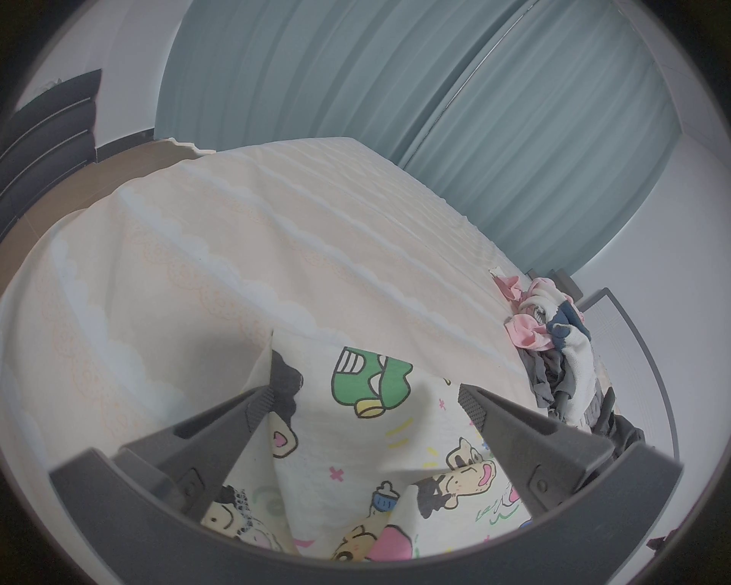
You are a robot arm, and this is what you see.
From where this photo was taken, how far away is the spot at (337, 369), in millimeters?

104 millimeters

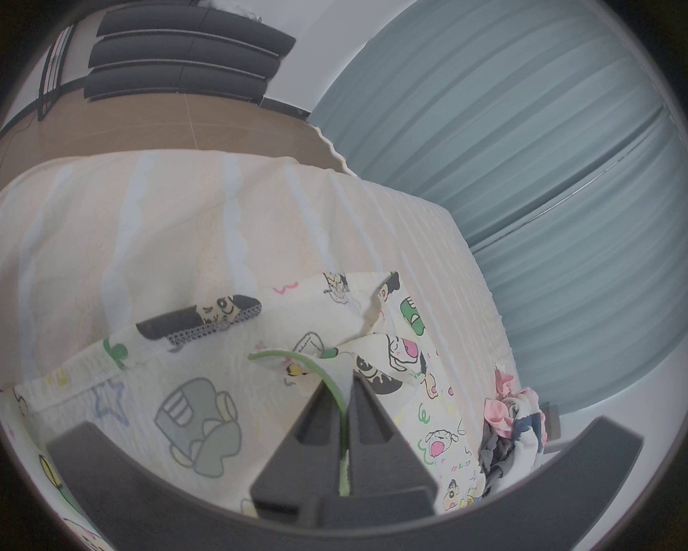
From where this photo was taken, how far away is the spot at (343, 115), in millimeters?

1168 millimeters

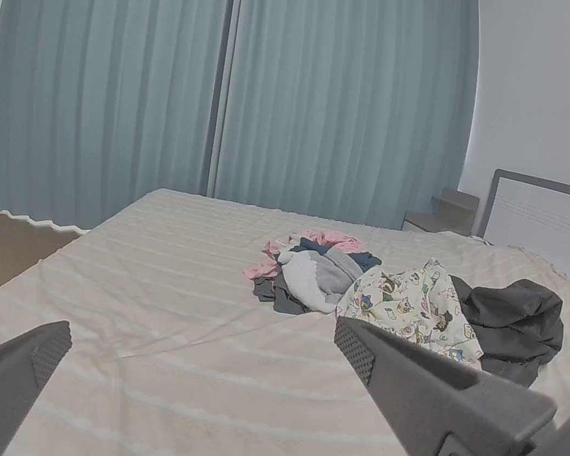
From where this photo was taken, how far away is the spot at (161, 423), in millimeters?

305 millimeters

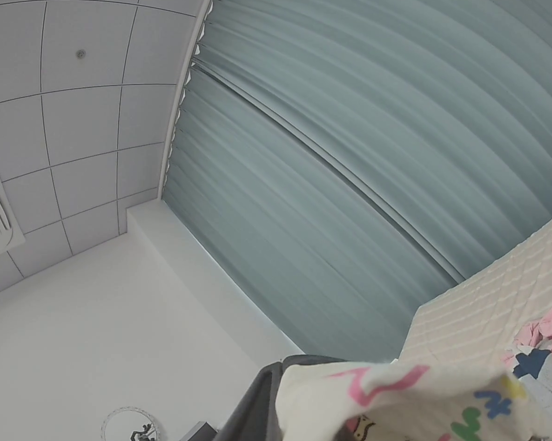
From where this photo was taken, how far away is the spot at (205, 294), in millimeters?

2205 millimeters

